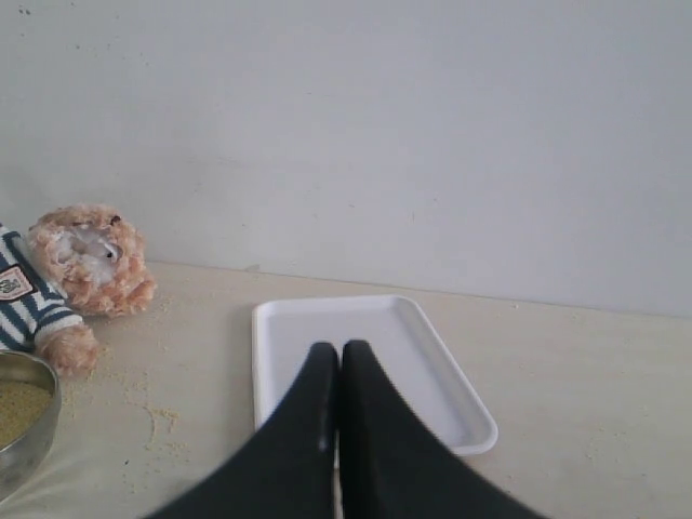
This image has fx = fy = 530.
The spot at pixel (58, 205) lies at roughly 28.7 inches from the camera.
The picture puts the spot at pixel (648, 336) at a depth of 24.4 inches.
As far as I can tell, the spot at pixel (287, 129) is 25.2 inches from the camera.
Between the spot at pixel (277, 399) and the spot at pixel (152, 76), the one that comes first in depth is the spot at pixel (277, 399).
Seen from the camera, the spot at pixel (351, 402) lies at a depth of 3.6 inches.
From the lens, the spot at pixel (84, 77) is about 25.5 inches away.
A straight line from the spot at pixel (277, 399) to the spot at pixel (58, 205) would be 17.8 inches long.
